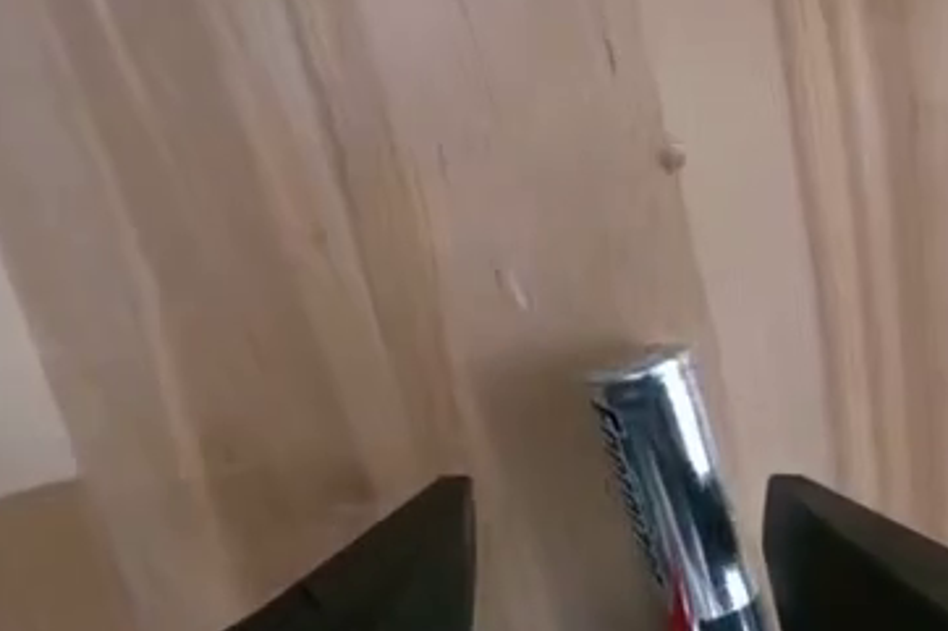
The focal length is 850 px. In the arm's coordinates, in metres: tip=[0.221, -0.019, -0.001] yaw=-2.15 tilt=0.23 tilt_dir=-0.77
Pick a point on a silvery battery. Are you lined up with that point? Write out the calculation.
Silvery battery: at (682, 522)
Going straight down, the gripper lands at: (628, 503)
Gap right in the picture ≈ 0.007 m
Gap up in the picture ≈ -0.002 m
Picture right, in the arm's axes = (cos(yaw), sin(yaw)) = (cos(-2.15), sin(-2.15)) = (-0.547, -0.837)
Picture up, in the arm's axes = (-sin(yaw), cos(yaw)) = (0.837, -0.547)
Move = gap right · picture right + gap up · picture up = 0.007 · (-0.547, -0.837) + (-0.002) · (0.837, -0.547) = (-0.006, -0.005) m
Goal = tip + move = (0.221, -0.019) + (-0.006, -0.005) = (0.215, -0.024) m
Distance to move = √((-0.006)² + (-0.005)²) = 0.008 m
Lined up (within 0.02 m)? 0.008 < 0.02, so yes
